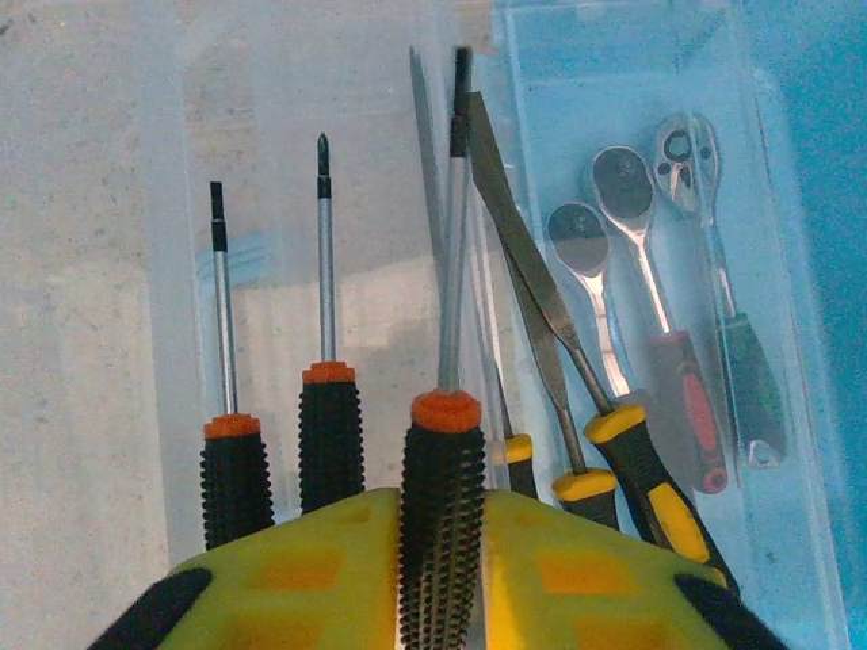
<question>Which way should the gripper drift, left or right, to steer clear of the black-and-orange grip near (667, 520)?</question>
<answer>left</answer>
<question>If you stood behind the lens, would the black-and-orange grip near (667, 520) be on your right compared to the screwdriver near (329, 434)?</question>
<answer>yes</answer>
